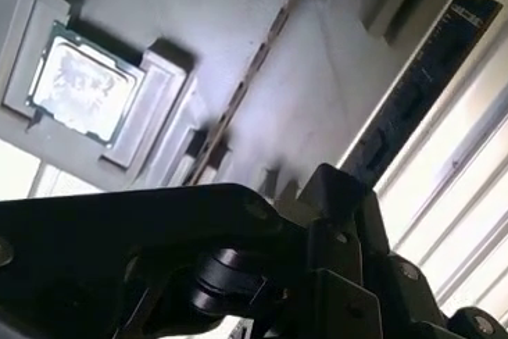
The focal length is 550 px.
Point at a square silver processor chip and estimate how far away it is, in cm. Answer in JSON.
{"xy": [85, 88], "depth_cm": 21.3}
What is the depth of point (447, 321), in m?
0.116
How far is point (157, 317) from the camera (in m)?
0.097
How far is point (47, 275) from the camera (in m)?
0.074
